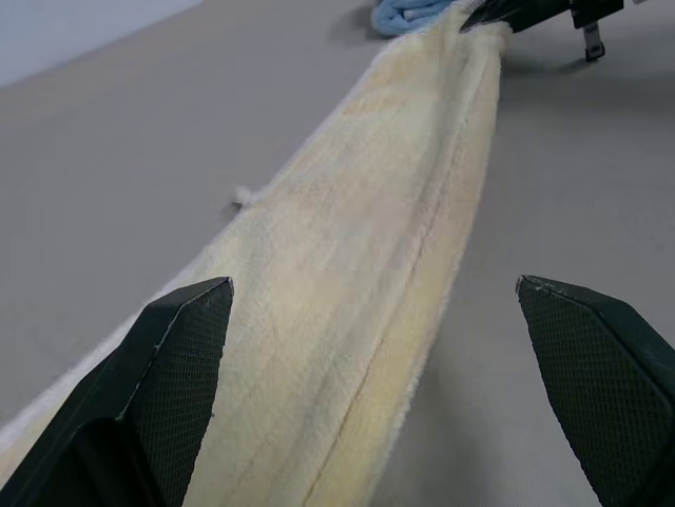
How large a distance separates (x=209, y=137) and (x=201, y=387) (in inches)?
10.22

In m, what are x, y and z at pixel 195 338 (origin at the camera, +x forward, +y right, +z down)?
(0.080, -0.027, 0.016)

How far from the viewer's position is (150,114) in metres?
0.362

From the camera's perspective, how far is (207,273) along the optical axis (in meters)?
0.192

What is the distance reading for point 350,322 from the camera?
0.500ft

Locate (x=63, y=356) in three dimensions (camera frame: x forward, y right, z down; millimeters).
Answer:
(176, -117, 43)

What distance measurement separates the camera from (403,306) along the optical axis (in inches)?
6.11

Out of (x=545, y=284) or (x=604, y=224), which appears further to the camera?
(x=604, y=224)

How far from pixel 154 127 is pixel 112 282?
0.596 ft

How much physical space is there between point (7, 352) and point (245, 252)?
0.114m

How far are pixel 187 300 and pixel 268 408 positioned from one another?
6.8 cm

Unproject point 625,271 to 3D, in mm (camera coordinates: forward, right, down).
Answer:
(164, 115, 7)

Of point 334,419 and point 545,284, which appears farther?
point 334,419

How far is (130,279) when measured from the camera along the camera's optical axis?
0.206 m

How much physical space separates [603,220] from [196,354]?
0.184 meters

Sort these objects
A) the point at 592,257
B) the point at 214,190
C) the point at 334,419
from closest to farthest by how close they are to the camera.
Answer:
the point at 334,419 → the point at 592,257 → the point at 214,190

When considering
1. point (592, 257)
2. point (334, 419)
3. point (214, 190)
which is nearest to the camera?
point (334, 419)

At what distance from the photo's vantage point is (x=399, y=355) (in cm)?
14.2

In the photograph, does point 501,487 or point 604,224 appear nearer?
point 501,487

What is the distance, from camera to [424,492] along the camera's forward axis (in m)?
0.116

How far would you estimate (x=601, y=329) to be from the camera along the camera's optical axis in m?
0.071

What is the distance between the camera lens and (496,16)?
28.0cm

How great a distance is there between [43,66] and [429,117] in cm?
54.4
